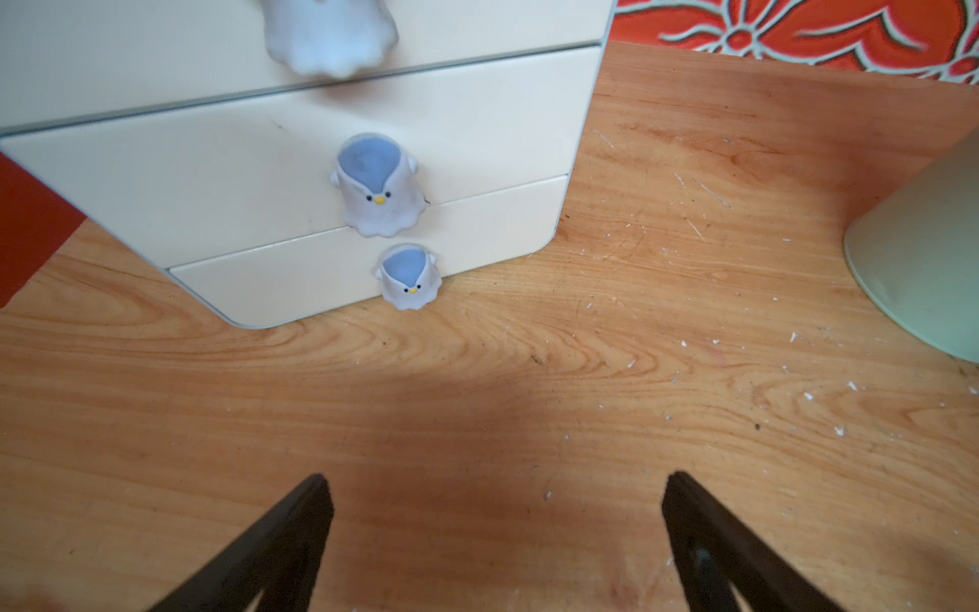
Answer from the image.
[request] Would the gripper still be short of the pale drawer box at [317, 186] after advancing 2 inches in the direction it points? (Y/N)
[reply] Y
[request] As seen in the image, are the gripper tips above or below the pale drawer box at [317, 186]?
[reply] below
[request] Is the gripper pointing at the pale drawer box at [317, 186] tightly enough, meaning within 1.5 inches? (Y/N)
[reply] N
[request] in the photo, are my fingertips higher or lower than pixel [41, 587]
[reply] higher
